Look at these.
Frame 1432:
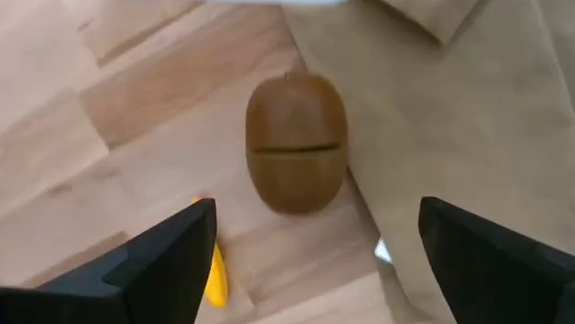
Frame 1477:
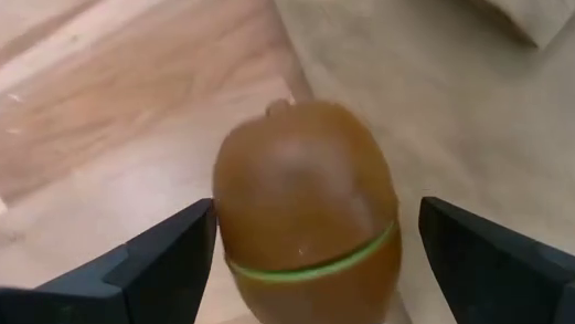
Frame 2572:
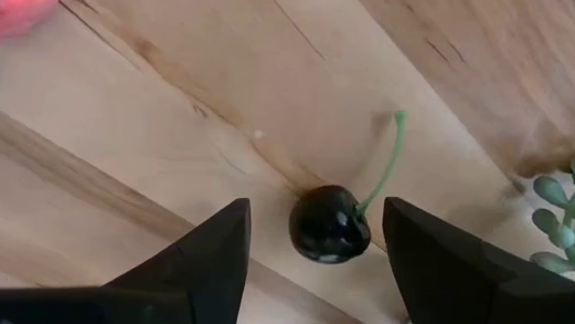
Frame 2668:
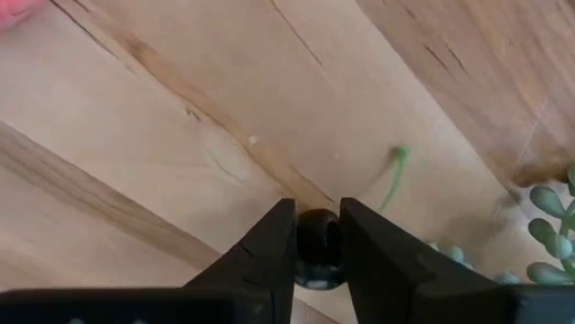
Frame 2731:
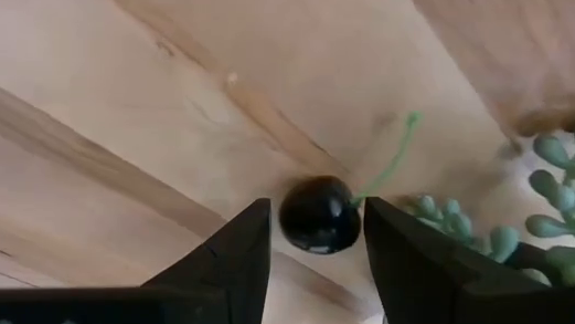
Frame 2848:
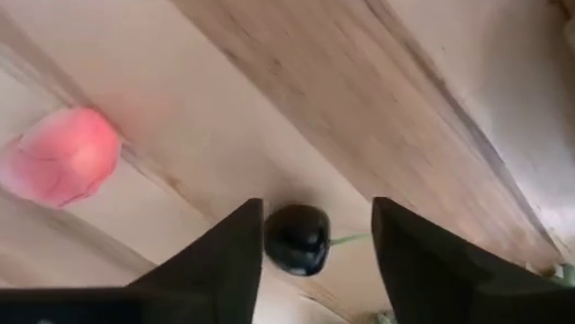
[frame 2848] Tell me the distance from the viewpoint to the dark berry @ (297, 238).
The dark berry @ (297, 238) lies at roughly 122 mm from the camera.
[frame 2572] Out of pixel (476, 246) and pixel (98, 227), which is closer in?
Between pixel (476, 246) and pixel (98, 227), the one closer to the camera is pixel (476, 246).
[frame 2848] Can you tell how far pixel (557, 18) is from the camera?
The distance from the camera to pixel (557, 18) is 95 mm.
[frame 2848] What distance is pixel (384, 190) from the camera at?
The depth of pixel (384, 190) is 132 mm.
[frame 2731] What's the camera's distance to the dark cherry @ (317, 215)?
From the look of it, the dark cherry @ (317, 215) is 112 mm from the camera.
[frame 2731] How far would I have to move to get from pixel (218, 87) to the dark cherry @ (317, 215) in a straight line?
As the crow flies, pixel (218, 87) to the dark cherry @ (317, 215) is 48 mm.
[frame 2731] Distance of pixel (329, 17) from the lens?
Pixel (329, 17) appears at a camera distance of 91 mm.
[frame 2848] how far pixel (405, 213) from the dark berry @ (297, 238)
distance from pixel (405, 213) to the dark berry @ (297, 238) is roughly 41 mm
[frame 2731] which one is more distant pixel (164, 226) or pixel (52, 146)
Depth comparison of pixel (164, 226) and pixel (52, 146): the farther is pixel (164, 226).
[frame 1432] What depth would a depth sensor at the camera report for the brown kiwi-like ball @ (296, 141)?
The picture puts the brown kiwi-like ball @ (296, 141) at a depth of 150 mm.
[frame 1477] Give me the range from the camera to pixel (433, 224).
From the look of it, pixel (433, 224) is 97 mm from the camera.
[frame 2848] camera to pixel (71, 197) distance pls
The camera is separated from pixel (71, 197) by 99 mm.
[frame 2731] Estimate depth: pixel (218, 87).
Relative to the camera, pixel (218, 87) sits at a depth of 99 mm.
